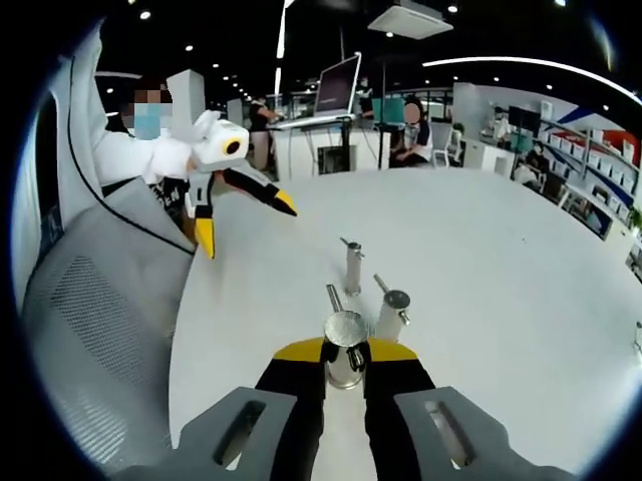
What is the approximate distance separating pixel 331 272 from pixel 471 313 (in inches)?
6.90

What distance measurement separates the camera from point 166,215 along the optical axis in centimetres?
27.5

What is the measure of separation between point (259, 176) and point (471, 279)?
34.5cm

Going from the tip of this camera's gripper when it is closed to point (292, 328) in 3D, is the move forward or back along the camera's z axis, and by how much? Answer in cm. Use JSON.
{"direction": "forward", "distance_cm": 6.8}

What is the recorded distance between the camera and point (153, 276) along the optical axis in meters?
0.223

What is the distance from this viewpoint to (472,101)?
3.332 metres

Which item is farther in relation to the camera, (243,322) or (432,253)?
(432,253)

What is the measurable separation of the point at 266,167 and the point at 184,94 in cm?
223.7

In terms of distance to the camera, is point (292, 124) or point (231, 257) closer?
point (231, 257)

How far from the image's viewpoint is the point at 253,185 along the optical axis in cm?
30.5

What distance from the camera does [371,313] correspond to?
20.7 centimetres

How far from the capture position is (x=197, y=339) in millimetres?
174

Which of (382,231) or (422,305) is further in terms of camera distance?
(382,231)

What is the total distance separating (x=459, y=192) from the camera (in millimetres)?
497

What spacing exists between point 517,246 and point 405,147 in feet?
7.142

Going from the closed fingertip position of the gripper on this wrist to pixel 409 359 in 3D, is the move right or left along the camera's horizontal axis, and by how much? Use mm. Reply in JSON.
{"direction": "right", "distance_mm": 31}

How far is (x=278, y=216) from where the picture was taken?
39.2 cm

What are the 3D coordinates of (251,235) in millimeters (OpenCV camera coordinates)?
(-138, -16, 340)

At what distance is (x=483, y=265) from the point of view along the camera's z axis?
10.13 inches

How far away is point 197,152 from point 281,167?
200.5 cm

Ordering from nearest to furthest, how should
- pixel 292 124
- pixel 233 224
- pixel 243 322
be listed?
pixel 243 322
pixel 233 224
pixel 292 124

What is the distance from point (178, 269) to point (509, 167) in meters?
4.187

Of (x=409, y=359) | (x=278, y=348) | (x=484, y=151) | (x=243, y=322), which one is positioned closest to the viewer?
(x=409, y=359)

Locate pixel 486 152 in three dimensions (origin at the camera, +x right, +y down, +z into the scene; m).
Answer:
(2.316, -1.414, 2.415)

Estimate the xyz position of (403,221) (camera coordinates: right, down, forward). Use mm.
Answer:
(124, -42, 364)

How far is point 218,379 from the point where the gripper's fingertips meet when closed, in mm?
122

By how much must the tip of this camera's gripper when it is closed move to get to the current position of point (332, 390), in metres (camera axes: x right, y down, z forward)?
(-0.005, 0.053, 0.016)
